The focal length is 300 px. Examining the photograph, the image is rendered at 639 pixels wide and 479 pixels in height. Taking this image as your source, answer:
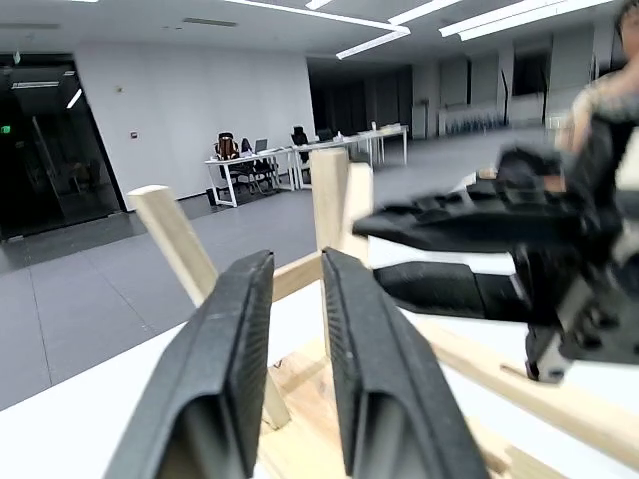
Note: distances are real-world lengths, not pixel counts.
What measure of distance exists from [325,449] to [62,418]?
302mm

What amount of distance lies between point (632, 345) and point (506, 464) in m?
0.18

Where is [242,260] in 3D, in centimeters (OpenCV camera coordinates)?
(-2.4, 0.6, 9.3)

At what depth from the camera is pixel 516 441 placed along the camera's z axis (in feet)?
0.83

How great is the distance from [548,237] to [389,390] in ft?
0.36

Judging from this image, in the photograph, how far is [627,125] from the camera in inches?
4.82

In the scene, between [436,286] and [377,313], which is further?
[436,286]

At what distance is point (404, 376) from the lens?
0.197 feet

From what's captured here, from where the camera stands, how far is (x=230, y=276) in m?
0.08

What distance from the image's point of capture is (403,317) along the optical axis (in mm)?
72

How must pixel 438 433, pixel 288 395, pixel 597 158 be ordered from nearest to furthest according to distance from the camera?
pixel 438 433, pixel 597 158, pixel 288 395

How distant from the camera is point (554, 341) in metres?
0.14

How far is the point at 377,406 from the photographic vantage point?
0.06 m

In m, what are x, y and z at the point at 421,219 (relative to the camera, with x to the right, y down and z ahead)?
(0.048, -0.009, 0.144)

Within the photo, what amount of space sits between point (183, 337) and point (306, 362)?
320 mm

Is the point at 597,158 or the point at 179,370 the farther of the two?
the point at 597,158

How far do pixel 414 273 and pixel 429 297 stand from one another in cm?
1.4

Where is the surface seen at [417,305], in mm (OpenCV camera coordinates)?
(51, 35, 158)

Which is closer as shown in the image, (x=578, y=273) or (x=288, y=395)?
(x=578, y=273)

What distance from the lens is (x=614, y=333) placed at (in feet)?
0.39

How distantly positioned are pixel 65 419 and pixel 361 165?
0.42 m

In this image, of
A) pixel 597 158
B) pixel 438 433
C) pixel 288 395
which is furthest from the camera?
pixel 288 395

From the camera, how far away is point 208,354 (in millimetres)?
62
